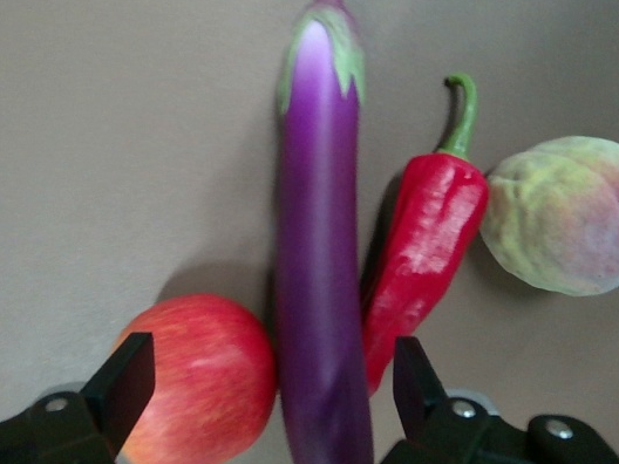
With x increasing rightward, is the step dx from the image centre to the red fruit seen at (198, 379) positive?
=> no
Spin the picture a full turn in its own plane. Which side of the chili seen at (427, 236) is the peach on then, right or left?
=> right
Do you disagree or agree: the gripper isn't to the right of the peach in the wrist camera image.
=> agree
If the robot finishes with the chili seen at (427, 236) and moves on to the eggplant, is its sideways motion in the image to the left or right?
=> left
Would pulling the eggplant toward the red fruit seen at (198, 379) mean dragging it to the left in the image?
=> yes
In standard image coordinates, where y grows downward, which of the red fruit seen at (198, 379) or the peach has the larger y value?
=> the red fruit
